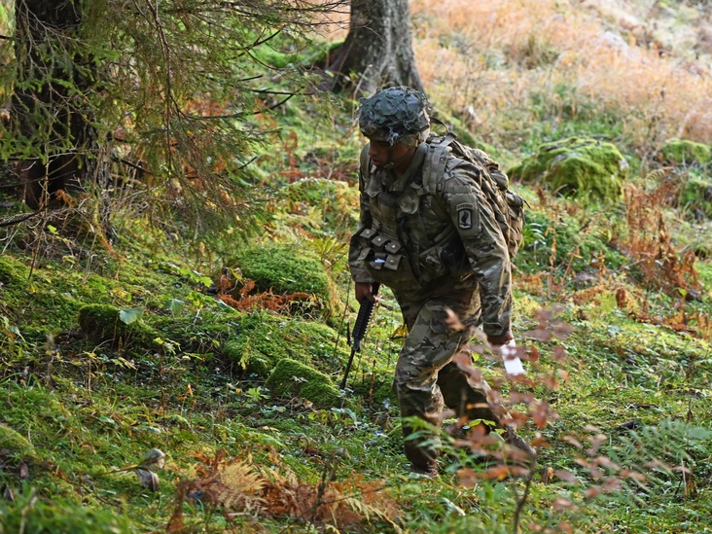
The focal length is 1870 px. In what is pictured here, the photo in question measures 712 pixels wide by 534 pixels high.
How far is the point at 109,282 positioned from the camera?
14.5m

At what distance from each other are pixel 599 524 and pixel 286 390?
3.70 m

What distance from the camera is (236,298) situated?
1561cm

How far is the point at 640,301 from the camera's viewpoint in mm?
20126

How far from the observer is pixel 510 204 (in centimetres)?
1109

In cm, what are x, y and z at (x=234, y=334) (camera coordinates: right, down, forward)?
(-90, 50, 1387)

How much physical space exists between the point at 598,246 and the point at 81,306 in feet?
33.4

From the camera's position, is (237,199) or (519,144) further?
(519,144)

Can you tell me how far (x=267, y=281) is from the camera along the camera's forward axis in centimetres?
1589

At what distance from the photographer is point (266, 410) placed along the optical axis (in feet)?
40.0

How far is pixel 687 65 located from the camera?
120ft

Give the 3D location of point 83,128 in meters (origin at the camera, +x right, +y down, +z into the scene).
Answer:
(-2.12, -1.07, 14.60)

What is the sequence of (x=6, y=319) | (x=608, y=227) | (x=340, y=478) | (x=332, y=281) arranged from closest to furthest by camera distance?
(x=340, y=478)
(x=6, y=319)
(x=332, y=281)
(x=608, y=227)

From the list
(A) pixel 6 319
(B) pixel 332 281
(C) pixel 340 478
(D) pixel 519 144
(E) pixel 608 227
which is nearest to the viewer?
(C) pixel 340 478

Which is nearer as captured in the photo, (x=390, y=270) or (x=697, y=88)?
(x=390, y=270)

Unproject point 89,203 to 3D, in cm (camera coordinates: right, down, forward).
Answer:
(-211, -50, 1486)

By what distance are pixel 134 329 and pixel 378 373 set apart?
209 cm

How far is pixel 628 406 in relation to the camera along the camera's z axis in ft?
47.0

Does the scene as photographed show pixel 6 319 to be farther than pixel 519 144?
No

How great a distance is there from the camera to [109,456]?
362 inches

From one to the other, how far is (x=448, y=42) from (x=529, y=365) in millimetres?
19523

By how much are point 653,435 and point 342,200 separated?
11255 mm

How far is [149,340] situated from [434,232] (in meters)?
3.08
